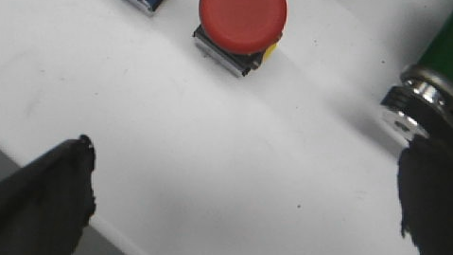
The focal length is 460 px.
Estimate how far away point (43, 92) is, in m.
0.257
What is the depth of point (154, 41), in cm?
26.8
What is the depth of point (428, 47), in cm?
22.1
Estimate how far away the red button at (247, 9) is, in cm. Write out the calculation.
Real span ≈ 3.7 cm
Endpoints: (200, 9), (286, 9)
Span in pixels = 286 - 200 = 86 px
Distance = focal length · real span / span in pixels = 460 · 3.7 / 86 = 19.8 cm
